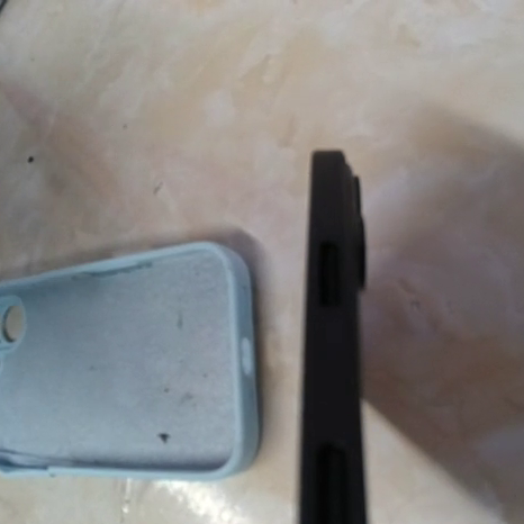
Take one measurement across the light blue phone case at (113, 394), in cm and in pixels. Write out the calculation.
True size ≈ 7.9 cm
Edge pixels: (113, 260), (113, 475)
Size in the image = 475 − 260 = 215 px
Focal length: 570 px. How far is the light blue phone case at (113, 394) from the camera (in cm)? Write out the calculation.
Distance = focal length × true size / size in the image = 570 × 7.9 / 215 = 20.9 cm
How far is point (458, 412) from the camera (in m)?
0.15
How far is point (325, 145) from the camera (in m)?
0.19
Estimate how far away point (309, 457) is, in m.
0.07
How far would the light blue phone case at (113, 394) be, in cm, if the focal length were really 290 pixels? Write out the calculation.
Distance = focal length × true size / size in the image = 290 × 7.9 / 215 = 10.7 cm
